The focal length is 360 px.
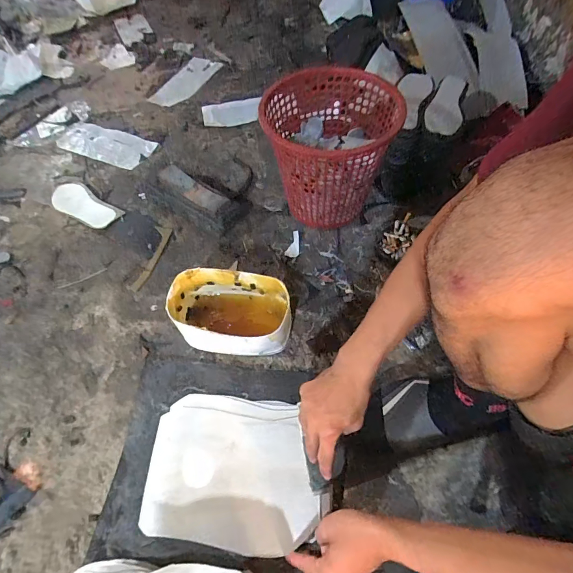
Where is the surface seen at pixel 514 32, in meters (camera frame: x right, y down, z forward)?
(0.646, -0.720, 1.020)

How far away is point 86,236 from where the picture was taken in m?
0.84

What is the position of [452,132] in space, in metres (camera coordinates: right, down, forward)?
(0.352, -0.326, 0.761)

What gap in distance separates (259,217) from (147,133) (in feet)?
1.65

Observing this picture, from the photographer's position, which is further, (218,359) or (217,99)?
(217,99)

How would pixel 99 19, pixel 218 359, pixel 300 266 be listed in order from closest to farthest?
pixel 218 359 < pixel 300 266 < pixel 99 19

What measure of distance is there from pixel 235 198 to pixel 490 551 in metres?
0.75

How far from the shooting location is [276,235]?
817 mm

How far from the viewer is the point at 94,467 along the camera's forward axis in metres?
0.58

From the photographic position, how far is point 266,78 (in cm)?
125.6

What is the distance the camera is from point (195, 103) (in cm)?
111.1

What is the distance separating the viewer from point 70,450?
23.29 inches

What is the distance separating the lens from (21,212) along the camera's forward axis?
0.90 metres

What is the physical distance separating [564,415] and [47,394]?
0.74 m

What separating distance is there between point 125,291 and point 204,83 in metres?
0.81

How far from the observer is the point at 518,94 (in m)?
0.90

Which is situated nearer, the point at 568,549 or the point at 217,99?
the point at 568,549

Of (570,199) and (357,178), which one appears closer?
(570,199)

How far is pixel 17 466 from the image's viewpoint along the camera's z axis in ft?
1.90

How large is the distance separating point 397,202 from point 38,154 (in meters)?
0.99

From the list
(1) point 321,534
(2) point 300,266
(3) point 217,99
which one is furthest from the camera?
(3) point 217,99

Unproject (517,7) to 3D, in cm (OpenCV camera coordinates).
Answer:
(64.6, -78.1, 100.6)

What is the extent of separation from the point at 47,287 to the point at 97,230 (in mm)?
168
